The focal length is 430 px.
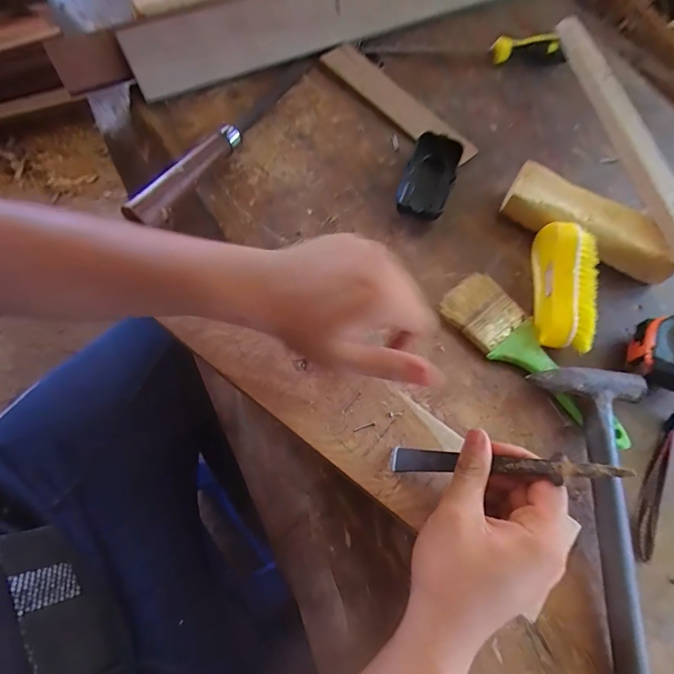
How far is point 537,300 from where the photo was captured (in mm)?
417

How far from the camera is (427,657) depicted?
0.241 m

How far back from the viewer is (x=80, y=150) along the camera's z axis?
1.149 meters

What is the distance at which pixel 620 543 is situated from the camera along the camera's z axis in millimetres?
320

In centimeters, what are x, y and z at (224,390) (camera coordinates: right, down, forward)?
(-12.9, 6.1, 48.8)

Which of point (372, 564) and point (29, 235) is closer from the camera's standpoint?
point (29, 235)

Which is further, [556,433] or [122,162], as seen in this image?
[122,162]

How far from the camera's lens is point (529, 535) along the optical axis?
252 mm

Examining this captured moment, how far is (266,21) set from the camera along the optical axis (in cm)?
51.0

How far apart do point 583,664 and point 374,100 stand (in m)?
0.583

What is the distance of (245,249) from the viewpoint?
0.294 metres

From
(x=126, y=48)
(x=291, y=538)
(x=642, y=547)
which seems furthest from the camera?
(x=126, y=48)

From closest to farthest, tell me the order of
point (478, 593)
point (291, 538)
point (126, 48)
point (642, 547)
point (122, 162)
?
point (478, 593)
point (642, 547)
point (291, 538)
point (126, 48)
point (122, 162)

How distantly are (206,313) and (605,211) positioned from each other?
0.388 metres

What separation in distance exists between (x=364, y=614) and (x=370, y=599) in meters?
0.017

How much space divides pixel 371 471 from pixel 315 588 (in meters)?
0.177

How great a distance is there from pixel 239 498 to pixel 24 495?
47.7cm

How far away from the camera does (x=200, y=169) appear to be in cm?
43.0

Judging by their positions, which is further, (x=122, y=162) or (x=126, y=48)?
(x=122, y=162)

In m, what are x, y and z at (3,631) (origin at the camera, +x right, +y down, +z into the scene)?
(-0.217, 0.192, 0.278)

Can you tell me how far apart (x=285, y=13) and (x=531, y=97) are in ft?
1.043

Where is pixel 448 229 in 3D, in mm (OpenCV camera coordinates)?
(117, -113, 447)

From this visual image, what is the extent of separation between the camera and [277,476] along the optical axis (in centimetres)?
43.8
